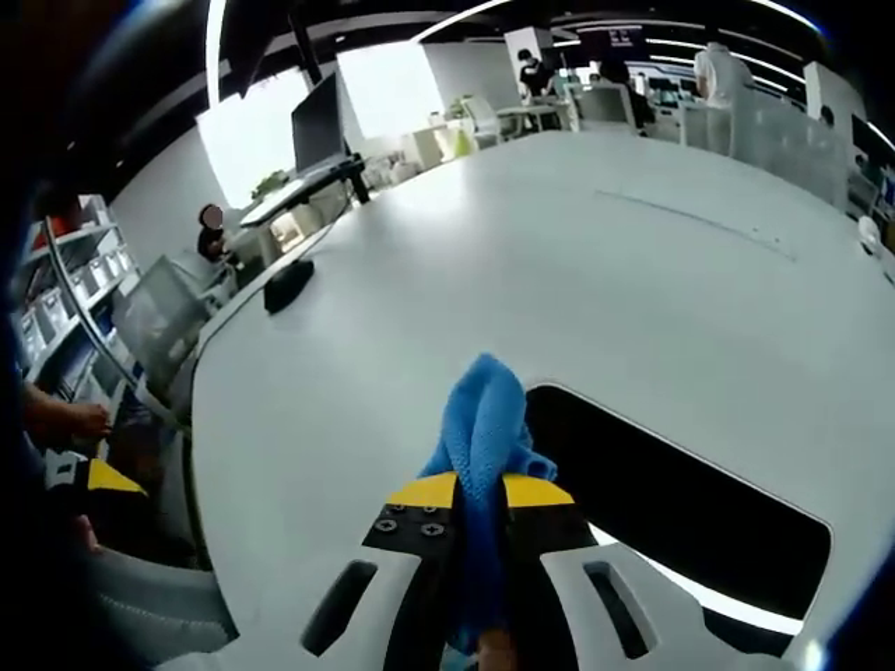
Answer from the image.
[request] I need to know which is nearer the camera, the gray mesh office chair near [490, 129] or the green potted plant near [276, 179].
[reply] The green potted plant.
